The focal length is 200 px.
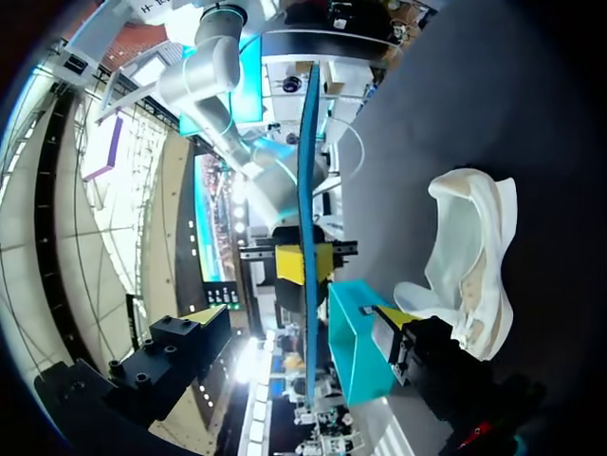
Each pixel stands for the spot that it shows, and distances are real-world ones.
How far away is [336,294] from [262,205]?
1.405ft

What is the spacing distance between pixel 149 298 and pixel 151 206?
2.638 metres

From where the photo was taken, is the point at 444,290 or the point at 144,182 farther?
the point at 144,182

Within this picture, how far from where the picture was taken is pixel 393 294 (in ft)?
1.661

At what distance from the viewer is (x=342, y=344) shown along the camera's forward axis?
0.773 metres

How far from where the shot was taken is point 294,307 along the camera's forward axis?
247 mm

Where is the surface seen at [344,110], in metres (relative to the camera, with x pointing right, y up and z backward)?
(0.726, 2.059, -2.883)

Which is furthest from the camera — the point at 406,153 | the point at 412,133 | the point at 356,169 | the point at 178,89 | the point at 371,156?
the point at 356,169

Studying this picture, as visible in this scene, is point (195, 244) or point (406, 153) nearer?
point (406, 153)

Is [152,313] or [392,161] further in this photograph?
[152,313]

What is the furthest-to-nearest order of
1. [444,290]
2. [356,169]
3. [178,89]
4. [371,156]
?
[356,169] → [371,156] → [178,89] → [444,290]

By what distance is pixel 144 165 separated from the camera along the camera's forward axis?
4043 millimetres

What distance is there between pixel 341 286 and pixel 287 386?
5473mm

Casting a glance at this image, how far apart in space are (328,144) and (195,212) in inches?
182.03

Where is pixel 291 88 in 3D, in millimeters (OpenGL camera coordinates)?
(-167, 2389, -2709)

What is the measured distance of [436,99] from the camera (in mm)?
241

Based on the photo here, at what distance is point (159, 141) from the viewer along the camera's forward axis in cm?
435.3

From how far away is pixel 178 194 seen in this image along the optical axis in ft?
17.839

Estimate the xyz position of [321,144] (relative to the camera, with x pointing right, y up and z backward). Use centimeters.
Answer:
(49.2, 223.6, -474.8)

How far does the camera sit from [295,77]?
2.553 m

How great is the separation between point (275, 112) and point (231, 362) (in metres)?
7.681

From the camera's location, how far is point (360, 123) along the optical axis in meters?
0.631

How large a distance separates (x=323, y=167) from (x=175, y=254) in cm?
623.7
